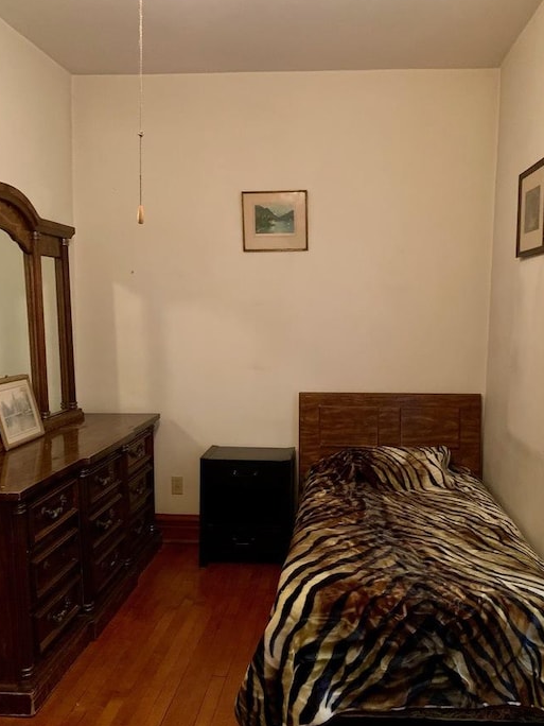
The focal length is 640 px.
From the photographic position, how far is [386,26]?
302 centimetres

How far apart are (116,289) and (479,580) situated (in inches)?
104

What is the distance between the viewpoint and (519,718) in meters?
1.95

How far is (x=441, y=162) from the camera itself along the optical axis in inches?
142

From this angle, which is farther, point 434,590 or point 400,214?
point 400,214

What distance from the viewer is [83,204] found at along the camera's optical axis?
151 inches

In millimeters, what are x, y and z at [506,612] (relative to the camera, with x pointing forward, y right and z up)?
(1975, 736, -784)

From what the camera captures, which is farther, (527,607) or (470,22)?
(470,22)

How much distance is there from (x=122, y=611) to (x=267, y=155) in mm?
2539

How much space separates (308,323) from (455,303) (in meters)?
0.85

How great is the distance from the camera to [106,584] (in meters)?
2.95

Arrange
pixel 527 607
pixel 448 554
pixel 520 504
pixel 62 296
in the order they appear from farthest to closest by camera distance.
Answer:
pixel 62 296 → pixel 520 504 → pixel 448 554 → pixel 527 607

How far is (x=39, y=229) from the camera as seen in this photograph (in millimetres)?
3276

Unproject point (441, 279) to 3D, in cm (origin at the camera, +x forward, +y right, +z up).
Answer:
(366, 97, 47)

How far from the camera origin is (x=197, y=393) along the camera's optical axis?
3.84 metres

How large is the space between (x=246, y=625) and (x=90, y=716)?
32.6 inches

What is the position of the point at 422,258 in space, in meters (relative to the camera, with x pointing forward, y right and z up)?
(3.66, 0.86, 0.59)

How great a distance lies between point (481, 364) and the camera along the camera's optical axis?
3662 mm

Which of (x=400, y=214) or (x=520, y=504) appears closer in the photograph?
(x=520, y=504)

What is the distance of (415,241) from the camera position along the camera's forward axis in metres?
3.66

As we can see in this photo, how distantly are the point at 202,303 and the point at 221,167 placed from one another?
0.78m

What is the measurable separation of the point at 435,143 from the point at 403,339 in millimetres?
1096

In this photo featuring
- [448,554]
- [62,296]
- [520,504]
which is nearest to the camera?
[448,554]
